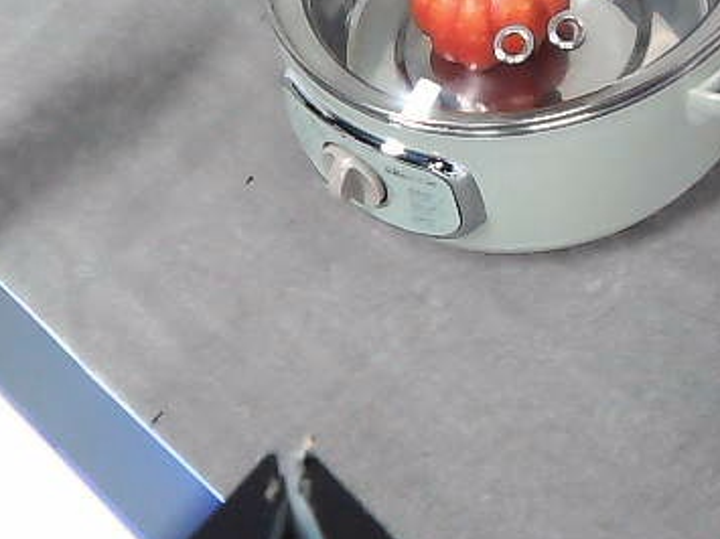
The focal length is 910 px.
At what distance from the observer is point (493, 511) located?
1.491 ft

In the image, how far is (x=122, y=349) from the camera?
1.745 ft

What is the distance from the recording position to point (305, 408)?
1.629 ft

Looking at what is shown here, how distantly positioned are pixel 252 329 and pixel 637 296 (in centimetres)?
20.9

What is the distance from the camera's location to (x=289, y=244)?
541 mm

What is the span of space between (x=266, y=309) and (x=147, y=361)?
0.077 m

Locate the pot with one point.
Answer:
(538, 61)

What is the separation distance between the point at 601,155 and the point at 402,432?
174 mm

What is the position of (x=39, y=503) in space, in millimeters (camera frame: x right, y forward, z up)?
(-185, 514, -136)

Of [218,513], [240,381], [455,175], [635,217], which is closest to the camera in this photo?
[218,513]

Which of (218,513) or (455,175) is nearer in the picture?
(218,513)

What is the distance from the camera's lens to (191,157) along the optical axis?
0.581 meters

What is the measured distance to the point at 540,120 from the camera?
38.7cm

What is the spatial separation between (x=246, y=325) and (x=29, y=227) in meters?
0.171

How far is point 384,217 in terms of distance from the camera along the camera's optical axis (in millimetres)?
477

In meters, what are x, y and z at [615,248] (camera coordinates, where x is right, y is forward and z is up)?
(0.135, 0.499, 0.011)

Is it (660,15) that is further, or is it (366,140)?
(660,15)

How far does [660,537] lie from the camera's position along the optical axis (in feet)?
1.429
